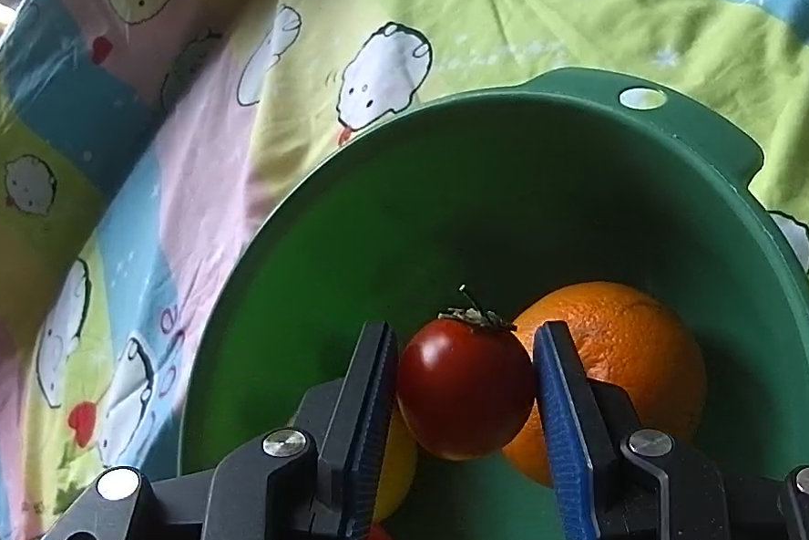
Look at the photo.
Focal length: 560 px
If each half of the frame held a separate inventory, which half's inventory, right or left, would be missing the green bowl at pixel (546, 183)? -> Left
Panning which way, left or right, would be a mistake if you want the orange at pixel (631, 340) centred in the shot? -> Left
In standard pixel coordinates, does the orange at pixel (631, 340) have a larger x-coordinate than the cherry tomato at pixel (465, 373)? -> Yes
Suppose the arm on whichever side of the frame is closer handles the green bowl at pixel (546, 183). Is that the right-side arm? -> Yes
